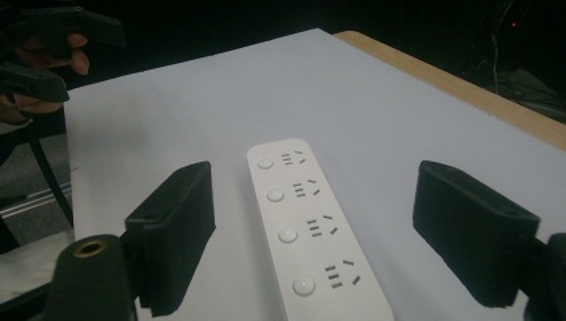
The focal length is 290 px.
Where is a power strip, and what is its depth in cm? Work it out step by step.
Pixel: (310, 234)
Edges: (273, 258), (346, 222)
Span in pixels = √((346 - 273)² + (258 - 222)²) = 81 px
True span ≈ 6.6 cm
Depth = focal length · true span / span in pixels = 290 · 6.6 / 81 = 23.6 cm
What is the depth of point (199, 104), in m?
0.426
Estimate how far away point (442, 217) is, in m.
0.083
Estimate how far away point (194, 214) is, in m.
0.077
